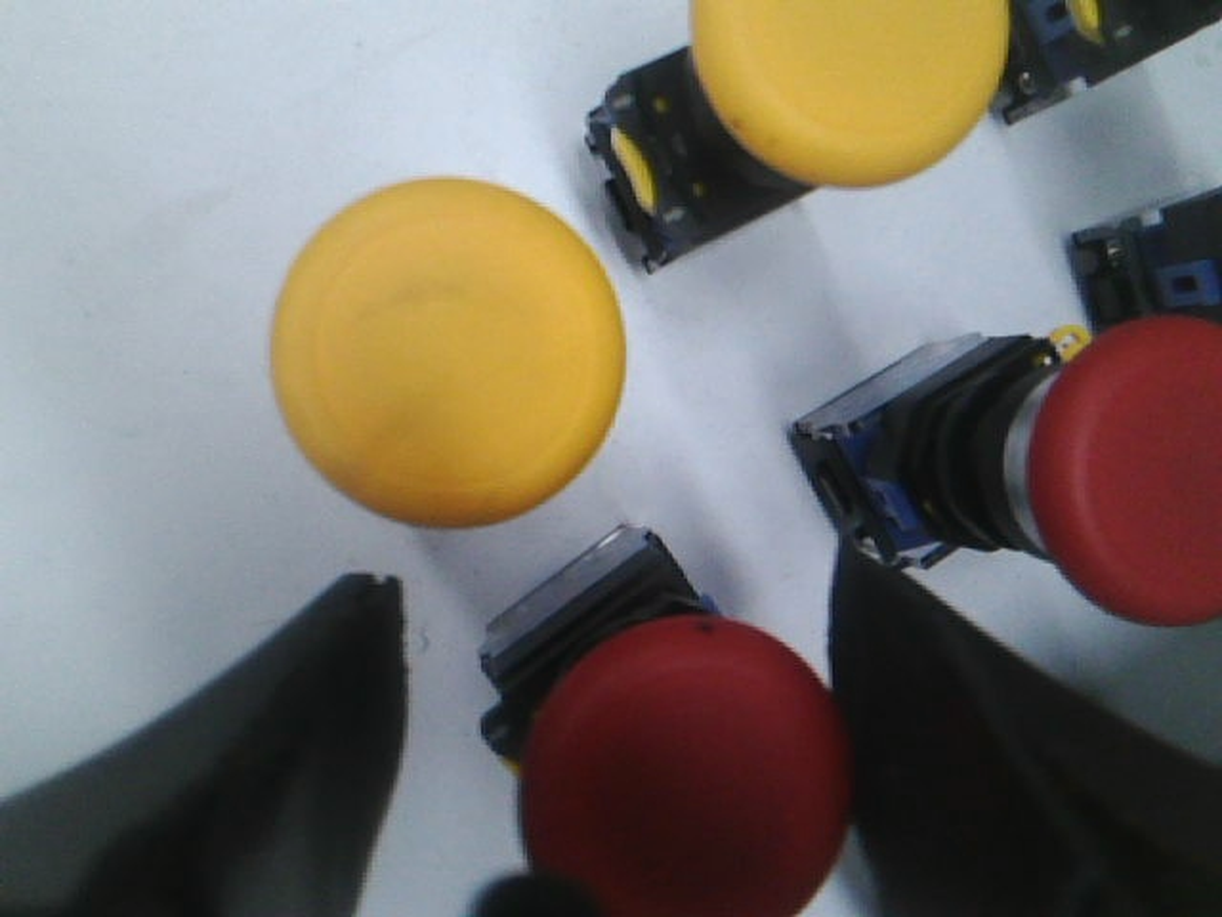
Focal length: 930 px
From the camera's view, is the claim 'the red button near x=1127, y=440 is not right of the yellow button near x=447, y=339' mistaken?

yes

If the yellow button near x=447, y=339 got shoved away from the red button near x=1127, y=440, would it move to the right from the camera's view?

no

